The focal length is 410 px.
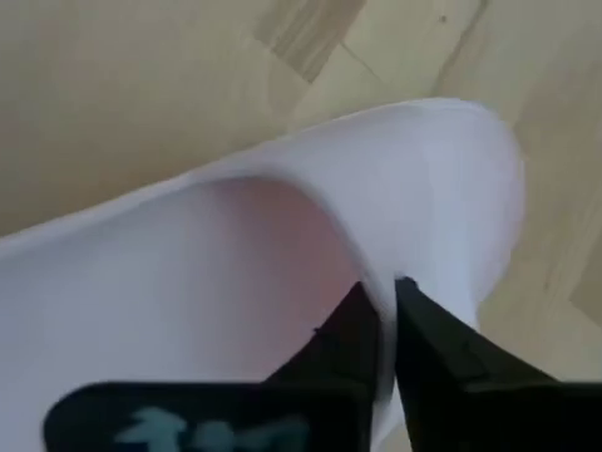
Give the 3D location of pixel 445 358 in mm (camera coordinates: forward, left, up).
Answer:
(62, -23, -21)

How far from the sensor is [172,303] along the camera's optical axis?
144 millimetres

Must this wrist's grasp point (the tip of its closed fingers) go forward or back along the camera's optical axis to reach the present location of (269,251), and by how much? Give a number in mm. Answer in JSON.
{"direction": "forward", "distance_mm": 44}

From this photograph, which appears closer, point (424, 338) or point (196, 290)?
point (424, 338)

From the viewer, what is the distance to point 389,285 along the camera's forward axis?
98 mm

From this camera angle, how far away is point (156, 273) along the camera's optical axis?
0.142 metres

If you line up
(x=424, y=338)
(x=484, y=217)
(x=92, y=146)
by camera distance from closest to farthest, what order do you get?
(x=424, y=338), (x=92, y=146), (x=484, y=217)

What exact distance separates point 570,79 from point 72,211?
23.5 centimetres

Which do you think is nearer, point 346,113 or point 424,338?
point 424,338

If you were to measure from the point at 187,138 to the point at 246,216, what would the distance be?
3.3 centimetres

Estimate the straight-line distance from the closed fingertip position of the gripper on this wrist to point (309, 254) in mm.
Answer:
51

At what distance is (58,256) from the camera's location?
0.435ft

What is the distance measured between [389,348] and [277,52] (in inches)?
4.42

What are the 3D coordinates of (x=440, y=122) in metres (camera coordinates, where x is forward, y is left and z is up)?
(0.168, -0.060, 0.044)

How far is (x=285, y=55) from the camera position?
15.1cm

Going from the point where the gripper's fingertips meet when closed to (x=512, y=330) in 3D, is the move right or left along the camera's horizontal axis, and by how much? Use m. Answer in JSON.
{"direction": "right", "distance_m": 0.089}

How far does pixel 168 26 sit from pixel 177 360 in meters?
0.113

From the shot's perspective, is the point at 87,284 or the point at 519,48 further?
the point at 519,48

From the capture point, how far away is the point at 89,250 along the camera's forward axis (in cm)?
13.5

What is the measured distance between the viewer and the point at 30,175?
5.08 inches

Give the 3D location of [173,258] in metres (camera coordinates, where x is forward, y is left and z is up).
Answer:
(0.143, 0.043, -0.011)

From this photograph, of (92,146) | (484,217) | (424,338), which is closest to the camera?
(424,338)

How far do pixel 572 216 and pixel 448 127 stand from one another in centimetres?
10.2

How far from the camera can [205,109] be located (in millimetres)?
143

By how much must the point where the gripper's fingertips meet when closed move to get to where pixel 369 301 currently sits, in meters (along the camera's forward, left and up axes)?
(-0.018, 0.006, 0.002)

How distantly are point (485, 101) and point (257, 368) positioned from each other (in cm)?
15.5

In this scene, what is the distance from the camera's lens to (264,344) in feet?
0.504
